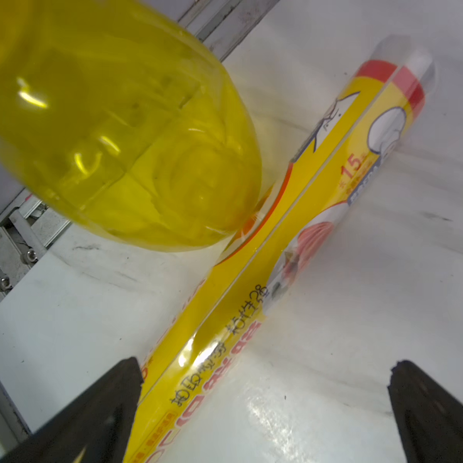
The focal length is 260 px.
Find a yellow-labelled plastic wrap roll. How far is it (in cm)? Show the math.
Location: (376, 108)
Endpoints: (240, 230), (298, 272)
Apparent span = √((298 - 240)² + (272 - 230)²) = 72 px
Physical span ≈ 3.6 cm
Distance from the camera = focal length · physical span / apparent span = 260 · 3.6 / 72 = 13.0 cm
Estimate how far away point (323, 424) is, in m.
0.151
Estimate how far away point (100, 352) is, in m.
0.172
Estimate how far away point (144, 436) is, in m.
0.129
